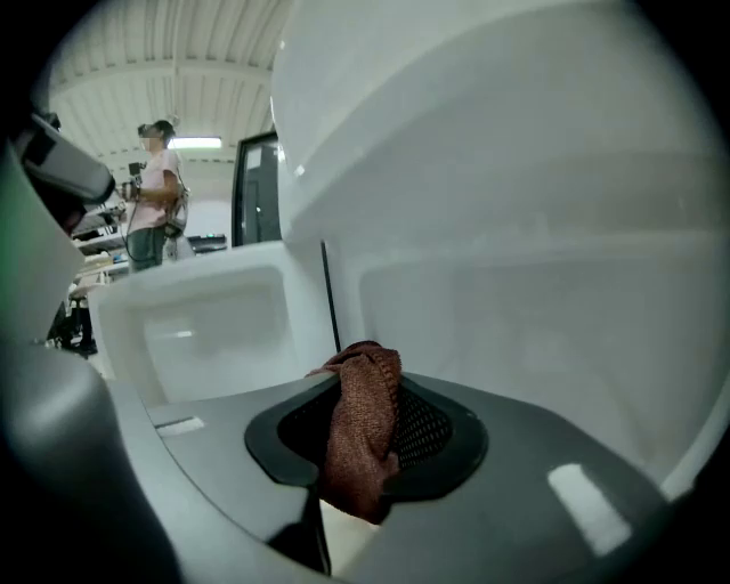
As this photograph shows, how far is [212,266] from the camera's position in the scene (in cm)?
10.8

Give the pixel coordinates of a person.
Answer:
(154, 195)

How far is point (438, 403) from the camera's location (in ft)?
0.206

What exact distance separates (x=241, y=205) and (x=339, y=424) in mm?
790

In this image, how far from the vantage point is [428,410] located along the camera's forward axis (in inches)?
2.52

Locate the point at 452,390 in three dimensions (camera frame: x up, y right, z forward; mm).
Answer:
(-50, 41, 71)

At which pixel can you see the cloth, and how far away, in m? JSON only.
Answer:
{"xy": [359, 428], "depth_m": 0.075}

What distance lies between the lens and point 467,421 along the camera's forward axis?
49mm

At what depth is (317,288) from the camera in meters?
0.125

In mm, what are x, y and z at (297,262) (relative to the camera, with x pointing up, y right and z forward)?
(18, -52, 121)

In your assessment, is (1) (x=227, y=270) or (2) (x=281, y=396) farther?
(1) (x=227, y=270)

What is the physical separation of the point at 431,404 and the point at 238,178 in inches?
34.80

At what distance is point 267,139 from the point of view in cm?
55.1

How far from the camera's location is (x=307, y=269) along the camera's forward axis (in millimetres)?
123

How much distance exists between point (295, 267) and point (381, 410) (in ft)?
0.355

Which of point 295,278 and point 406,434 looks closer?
point 406,434

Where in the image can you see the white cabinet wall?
(536, 309)

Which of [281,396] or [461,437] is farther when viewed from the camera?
[281,396]

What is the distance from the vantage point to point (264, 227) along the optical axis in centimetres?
58.7

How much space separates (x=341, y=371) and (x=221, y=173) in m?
4.185
